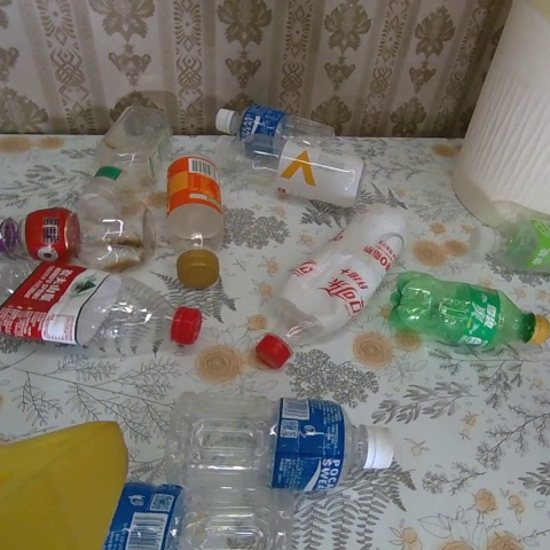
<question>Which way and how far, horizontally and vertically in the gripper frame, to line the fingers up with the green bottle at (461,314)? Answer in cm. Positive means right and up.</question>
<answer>11.4, -14.8</answer>
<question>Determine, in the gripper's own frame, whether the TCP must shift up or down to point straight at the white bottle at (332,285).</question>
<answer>down</answer>
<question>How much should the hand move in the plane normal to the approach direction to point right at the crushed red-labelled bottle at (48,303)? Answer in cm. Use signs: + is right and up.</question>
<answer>-24.1, -10.7</answer>
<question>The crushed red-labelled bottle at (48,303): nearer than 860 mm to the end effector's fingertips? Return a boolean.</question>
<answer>True</answer>
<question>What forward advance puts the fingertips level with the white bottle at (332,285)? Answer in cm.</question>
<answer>32.2</answer>
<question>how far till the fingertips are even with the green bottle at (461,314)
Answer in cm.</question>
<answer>29.9</answer>
